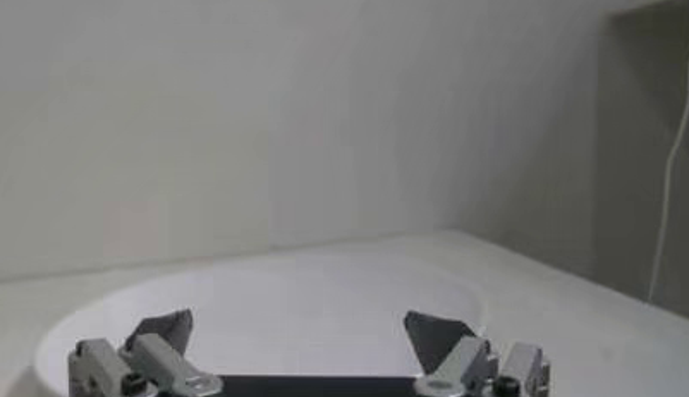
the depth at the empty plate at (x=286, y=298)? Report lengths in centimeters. Around 52.8 centimeters.
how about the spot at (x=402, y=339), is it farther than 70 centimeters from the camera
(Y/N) N
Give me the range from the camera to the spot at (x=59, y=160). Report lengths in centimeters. Depth: 67.4 centimeters.
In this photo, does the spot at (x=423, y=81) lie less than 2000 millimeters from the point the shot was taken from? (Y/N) Y
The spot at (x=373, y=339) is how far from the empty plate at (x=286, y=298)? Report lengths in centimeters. Approximately 13.1 centimeters.
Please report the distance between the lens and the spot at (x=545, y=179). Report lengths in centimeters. It's roughly 83.9 centimeters from the lens.
